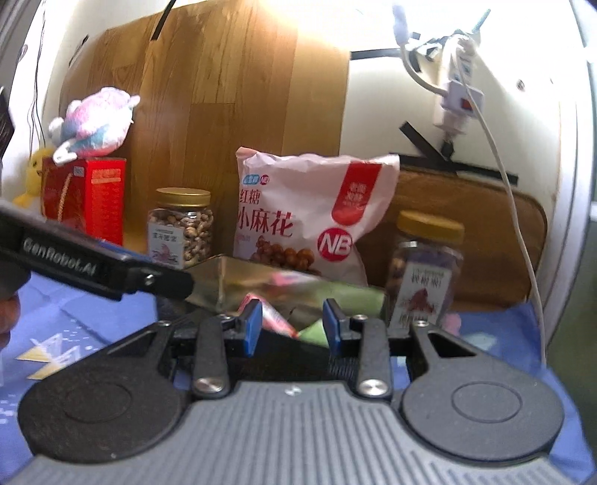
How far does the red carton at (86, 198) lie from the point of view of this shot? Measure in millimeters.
380 millimeters
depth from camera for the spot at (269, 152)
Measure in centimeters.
42.5 centimeters
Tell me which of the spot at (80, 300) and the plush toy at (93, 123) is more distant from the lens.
the plush toy at (93, 123)
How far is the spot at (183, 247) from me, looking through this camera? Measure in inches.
15.3 inches
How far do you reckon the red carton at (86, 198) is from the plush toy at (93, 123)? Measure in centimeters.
13.1 centimeters
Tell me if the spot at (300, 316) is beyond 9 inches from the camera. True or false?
true
